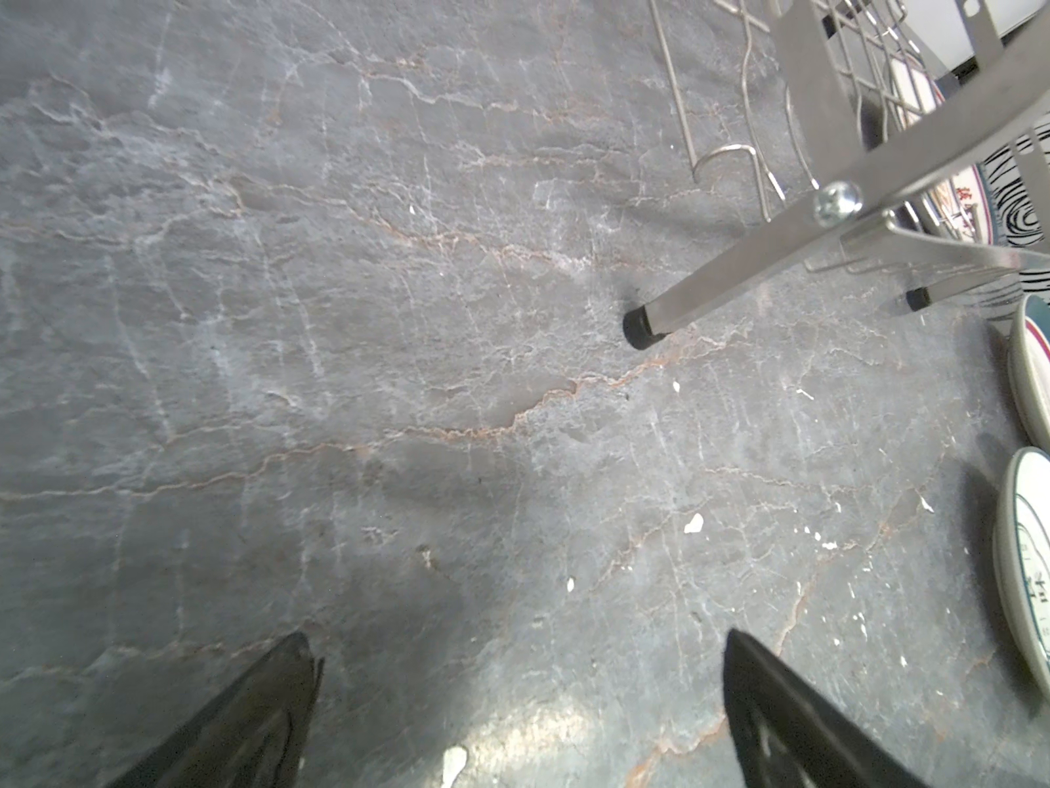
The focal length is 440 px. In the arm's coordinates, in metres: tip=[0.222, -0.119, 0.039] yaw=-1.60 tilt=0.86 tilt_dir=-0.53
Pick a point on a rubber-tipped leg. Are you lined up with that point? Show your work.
Rubber-tipped leg: pixel (640, 337)
Going straight down, the gripper lands at: (454, 624)
Offset right in the picture: about 0.077 m
Offset up in the picture: about 0.095 m
Picture right, in the arm's axes = (cos(yaw), sin(yaw)) = (cos(-1.60), sin(-1.60)) = (-0.029, -1.000)
Picture up, in the arm's axes = (-sin(yaw), cos(yaw)) = (1.000, -0.029)
Move = offset right * picture right + offset up * picture up = 0.077 * (-0.029, -1.000) + 0.095 * (1.000, -0.029) = (0.093, -0.080) m
Target = tip + move = (0.222, -0.119) + (0.093, -0.080) = (0.315, -0.199) m
Length of the move = sqrt(0.093^2 + (-0.080)^2) = 0.123 m
Lined up (within 0.02 m)? 0.123 >= 0.02, so no
